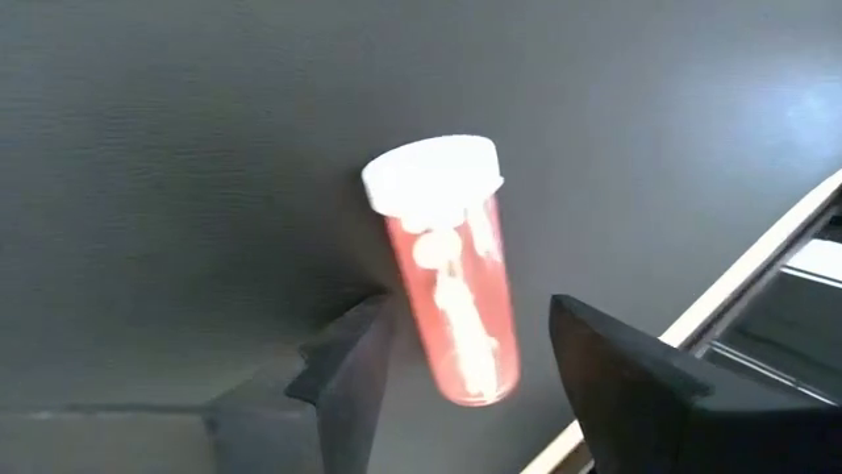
1. Please tell me the depth of the pink medicine bottle seen at (450, 303) as seen from the camera. Give it in cm.
I'd say 9.8 cm.
2. Determine whether the white cap seen at (430, 173) is within 3 cm of the end-effector fingertips.
Nope
3. Vertical misalignment, gripper frame, to the pink medicine bottle seen at (450, 303): how much and which way, in cm?
Jog 0.9 cm up.
4. What's the sideways correction so the jaws line up with the pink medicine bottle seen at (450, 303), in cm?
0.4 cm left, roughly.
